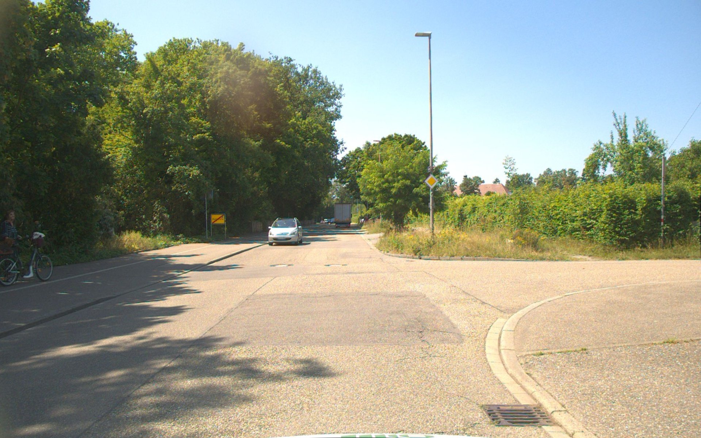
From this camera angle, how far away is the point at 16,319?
999 centimetres

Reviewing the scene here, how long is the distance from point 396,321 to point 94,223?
58.6 ft

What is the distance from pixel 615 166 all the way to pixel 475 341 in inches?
978

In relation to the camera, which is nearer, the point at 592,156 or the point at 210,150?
the point at 592,156

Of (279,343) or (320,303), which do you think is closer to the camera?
(279,343)

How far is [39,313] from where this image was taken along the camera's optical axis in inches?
419

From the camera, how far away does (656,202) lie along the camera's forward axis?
18.7m

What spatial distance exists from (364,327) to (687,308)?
14.9 ft

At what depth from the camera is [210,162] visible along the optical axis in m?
41.0

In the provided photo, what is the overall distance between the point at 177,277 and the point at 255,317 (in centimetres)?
907

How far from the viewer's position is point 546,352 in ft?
21.4

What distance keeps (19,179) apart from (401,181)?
25.9 metres

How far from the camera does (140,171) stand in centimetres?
3980

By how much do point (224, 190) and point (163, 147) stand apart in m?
6.49

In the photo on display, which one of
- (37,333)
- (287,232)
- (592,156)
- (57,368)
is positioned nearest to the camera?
(57,368)

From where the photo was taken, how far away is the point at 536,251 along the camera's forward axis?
20188 mm

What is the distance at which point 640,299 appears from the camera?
9.18 m

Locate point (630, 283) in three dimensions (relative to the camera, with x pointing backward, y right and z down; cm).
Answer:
(-1142, 531, 126)

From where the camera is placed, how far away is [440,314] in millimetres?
8800

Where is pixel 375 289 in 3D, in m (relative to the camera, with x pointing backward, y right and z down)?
(-12.00, 0.40, 1.44)

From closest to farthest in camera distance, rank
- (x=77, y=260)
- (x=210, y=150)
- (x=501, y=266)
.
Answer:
(x=501, y=266) → (x=77, y=260) → (x=210, y=150)

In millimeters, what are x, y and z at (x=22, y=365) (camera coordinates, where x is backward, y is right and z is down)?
(-6784, -3837, 1643)

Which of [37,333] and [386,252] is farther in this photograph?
[386,252]
